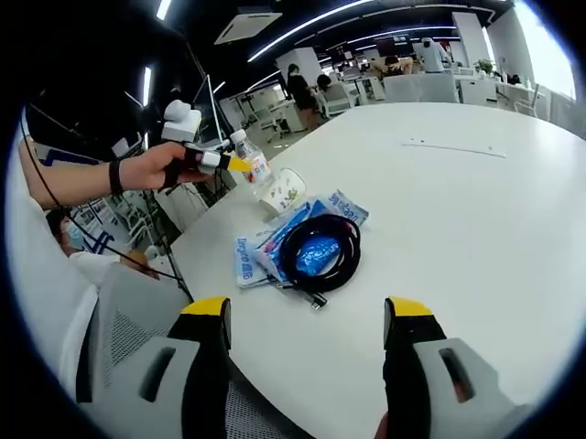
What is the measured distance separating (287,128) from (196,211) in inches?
137.70

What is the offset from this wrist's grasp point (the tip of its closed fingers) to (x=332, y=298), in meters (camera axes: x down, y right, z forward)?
(0.042, 0.024, 0.078)

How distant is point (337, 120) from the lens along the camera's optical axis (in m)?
0.863

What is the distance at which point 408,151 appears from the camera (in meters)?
0.400

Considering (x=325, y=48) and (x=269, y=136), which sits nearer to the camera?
(x=325, y=48)

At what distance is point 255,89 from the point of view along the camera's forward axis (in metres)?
4.156

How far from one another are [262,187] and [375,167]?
252mm

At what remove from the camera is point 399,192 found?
0.303 m

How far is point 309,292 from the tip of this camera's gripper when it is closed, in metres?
0.089

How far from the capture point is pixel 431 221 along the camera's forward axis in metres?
0.229

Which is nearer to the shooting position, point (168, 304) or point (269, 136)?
point (168, 304)

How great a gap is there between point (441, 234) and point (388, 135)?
412 millimetres

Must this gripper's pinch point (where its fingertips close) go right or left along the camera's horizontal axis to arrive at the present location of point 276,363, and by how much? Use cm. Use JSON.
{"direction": "left", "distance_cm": 3.8}

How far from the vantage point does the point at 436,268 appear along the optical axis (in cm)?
17.7

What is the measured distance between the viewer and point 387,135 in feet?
1.683

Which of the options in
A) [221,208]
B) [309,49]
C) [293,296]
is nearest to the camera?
[293,296]

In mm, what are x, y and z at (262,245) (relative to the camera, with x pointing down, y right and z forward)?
(50, -63, 301)

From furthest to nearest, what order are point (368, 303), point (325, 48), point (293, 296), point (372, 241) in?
point (325, 48)
point (372, 241)
point (293, 296)
point (368, 303)

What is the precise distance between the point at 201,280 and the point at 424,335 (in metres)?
0.355

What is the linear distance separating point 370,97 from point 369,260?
593.2 cm

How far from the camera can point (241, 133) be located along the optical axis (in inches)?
13.97

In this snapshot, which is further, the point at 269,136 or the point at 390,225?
the point at 269,136

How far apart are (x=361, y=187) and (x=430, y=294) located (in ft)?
0.795

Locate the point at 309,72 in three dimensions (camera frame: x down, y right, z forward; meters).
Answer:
(-3.274, 0.179, 3.582)

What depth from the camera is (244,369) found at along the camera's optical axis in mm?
160

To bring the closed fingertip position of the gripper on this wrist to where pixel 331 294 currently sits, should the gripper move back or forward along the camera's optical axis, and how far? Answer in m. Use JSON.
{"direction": "forward", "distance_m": 0.084}

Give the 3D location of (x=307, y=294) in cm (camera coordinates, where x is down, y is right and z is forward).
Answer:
(9.8, 0.6, 22.3)
